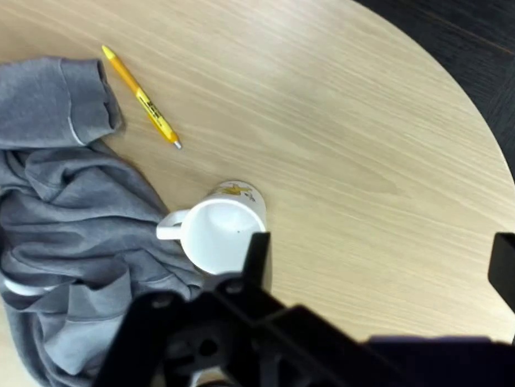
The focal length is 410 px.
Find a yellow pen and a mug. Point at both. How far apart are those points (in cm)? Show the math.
Yellow pen: at (158, 120), depth: about 48.2 cm
Mug: at (212, 228), depth: about 51.9 cm
Difference across the image: about 14.2 cm
Depth difference = 51.9 - 48.2 = 3.7 cm
Total distance = sqrt(difference across the image^2 + depth difference^2) = sqrt(14.2^2 + 3.7^2) = 14.7 cm
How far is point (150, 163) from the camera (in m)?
0.512
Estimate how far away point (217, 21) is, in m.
0.451
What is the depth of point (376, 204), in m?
0.531
